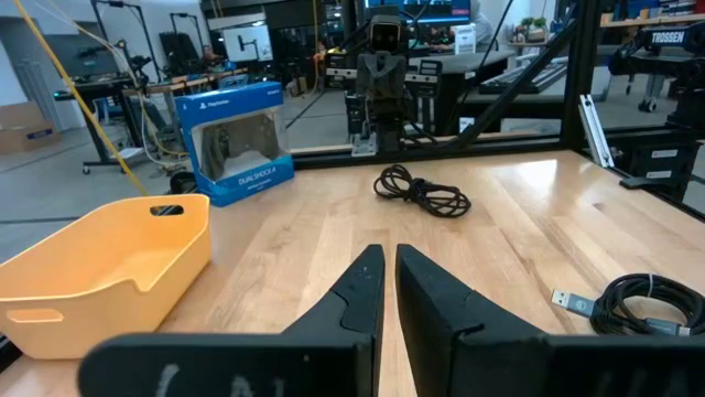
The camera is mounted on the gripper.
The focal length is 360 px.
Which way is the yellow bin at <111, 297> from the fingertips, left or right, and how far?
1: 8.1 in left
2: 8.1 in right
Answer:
1
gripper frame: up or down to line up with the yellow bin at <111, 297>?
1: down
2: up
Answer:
1
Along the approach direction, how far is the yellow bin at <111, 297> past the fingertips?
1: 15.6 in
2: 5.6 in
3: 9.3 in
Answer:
2
